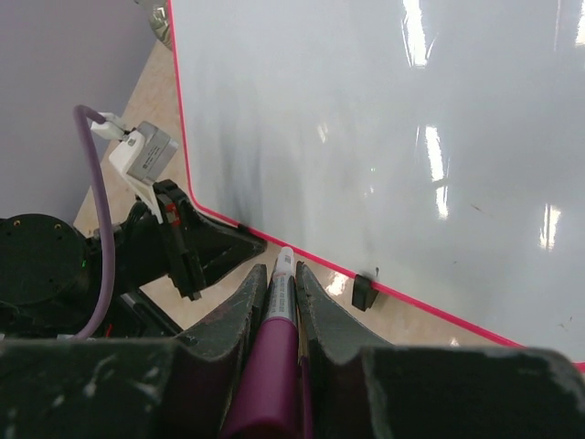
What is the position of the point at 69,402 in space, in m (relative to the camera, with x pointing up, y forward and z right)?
(-0.015, 0.030, -0.019)

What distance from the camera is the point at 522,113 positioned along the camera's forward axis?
0.18m

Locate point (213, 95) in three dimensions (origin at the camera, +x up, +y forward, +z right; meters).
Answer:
(0.129, 0.363, -0.080)

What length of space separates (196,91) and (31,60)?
44.7 centimetres

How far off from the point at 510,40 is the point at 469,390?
0.661 ft

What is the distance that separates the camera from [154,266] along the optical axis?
0.30 metres

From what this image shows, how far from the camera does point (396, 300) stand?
30.0 centimetres

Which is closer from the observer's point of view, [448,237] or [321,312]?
[321,312]

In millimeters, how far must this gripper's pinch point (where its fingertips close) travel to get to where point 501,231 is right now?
137

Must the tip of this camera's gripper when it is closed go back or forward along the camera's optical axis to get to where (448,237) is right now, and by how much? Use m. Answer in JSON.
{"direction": "forward", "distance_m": 0.080}

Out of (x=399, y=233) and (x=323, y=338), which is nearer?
(x=323, y=338)

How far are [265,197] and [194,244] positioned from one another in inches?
3.22

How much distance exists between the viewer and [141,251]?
0.29m

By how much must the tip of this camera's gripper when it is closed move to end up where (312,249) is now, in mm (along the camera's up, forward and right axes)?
(-4, 173, 21)

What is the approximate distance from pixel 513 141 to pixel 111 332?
1.719ft

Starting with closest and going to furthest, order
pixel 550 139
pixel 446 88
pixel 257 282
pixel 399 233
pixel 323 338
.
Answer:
pixel 323 338
pixel 257 282
pixel 550 139
pixel 446 88
pixel 399 233

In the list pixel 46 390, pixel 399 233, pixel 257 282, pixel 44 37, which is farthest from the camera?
pixel 44 37

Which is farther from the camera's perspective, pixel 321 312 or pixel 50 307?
pixel 50 307

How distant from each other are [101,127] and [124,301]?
32.4cm

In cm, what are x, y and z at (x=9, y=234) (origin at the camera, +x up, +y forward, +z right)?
(-0.7, 21.6, -17.3)

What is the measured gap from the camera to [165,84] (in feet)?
2.09

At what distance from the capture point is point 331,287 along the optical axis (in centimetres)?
32.9

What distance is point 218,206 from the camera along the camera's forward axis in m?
0.41

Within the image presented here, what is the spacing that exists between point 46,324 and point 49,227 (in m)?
0.07

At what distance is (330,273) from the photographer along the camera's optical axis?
0.34 meters

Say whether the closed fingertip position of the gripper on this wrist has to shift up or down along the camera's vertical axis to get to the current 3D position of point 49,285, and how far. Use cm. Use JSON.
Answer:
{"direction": "down", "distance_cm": 2.0}

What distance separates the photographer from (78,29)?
0.65 meters
